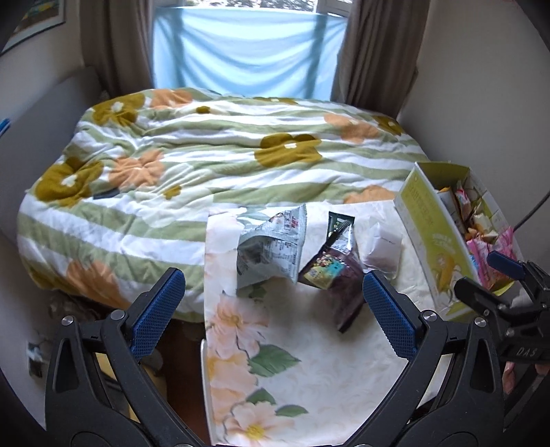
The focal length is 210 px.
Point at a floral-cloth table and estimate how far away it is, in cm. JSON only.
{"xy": [309, 371], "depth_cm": 22.5}
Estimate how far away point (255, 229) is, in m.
0.27
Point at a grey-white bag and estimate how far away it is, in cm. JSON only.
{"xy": [271, 250], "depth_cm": 25.6}
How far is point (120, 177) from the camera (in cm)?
61.8
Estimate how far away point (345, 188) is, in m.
0.70
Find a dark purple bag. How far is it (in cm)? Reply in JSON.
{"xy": [340, 275], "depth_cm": 25.1}
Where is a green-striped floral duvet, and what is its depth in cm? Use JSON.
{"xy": [213, 161], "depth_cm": 72.0}
